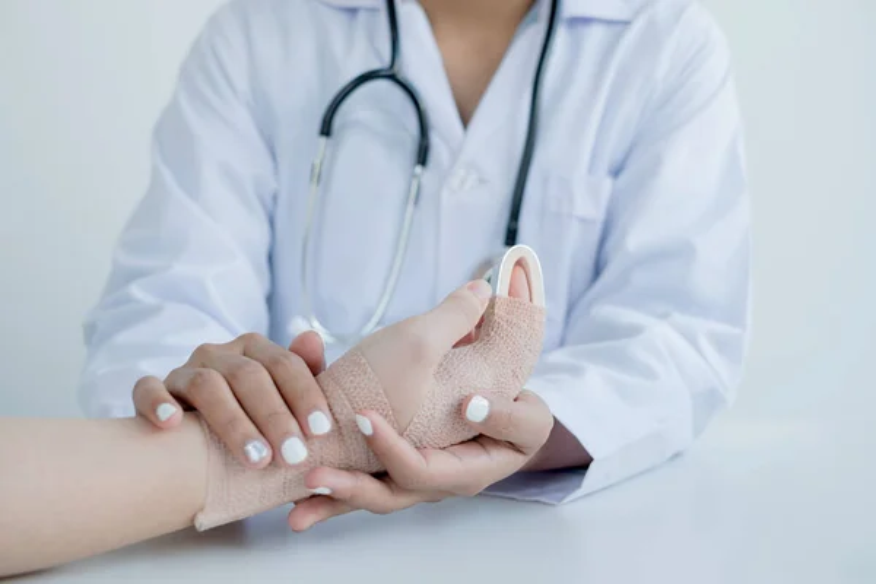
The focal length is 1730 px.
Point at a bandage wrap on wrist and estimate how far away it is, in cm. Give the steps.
Pixel: (367, 393)
Edges: (194, 521), (542, 332)
Span in pixels = sqrt((542 - 194)^2 + (521 - 332)^2) = 396 px
Real span ≈ 25.0 cm
Distance from the camera = focal length * real span / span in pixels = 1730 * 25.0 / 396 = 109.2 cm
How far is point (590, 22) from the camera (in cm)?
149.2
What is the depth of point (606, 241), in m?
1.466
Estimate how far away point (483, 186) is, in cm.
145.8
